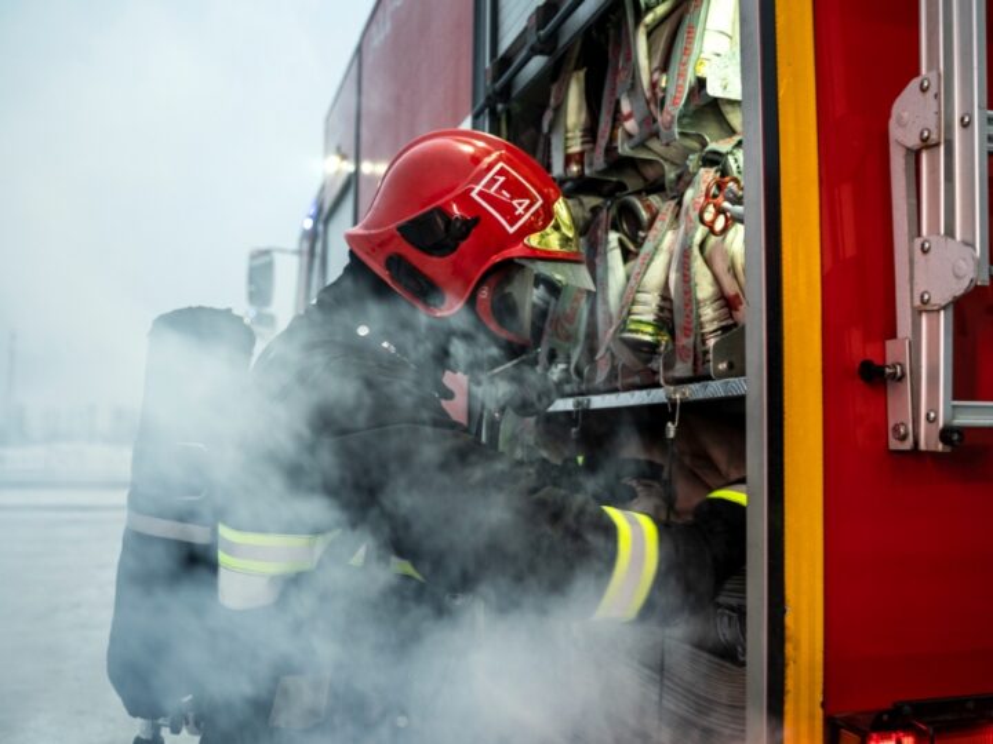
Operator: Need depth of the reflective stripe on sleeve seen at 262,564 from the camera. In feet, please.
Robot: I'd say 4.7ft.
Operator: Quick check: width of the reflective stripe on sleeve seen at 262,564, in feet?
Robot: That'd be about 0.3ft.
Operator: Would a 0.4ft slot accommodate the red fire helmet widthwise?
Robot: No
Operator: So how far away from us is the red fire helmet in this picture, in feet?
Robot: Roughly 5.3ft from the viewpoint.
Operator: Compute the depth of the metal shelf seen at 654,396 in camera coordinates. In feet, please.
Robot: It's 5.5ft away.
